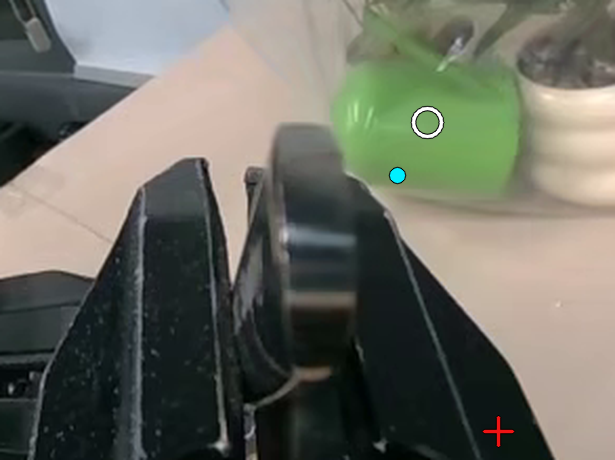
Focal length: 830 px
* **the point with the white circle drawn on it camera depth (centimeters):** 41.6
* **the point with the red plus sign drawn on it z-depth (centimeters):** 6.7
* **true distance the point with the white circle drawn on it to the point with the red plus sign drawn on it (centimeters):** 35.8
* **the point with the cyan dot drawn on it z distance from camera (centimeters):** 43.6
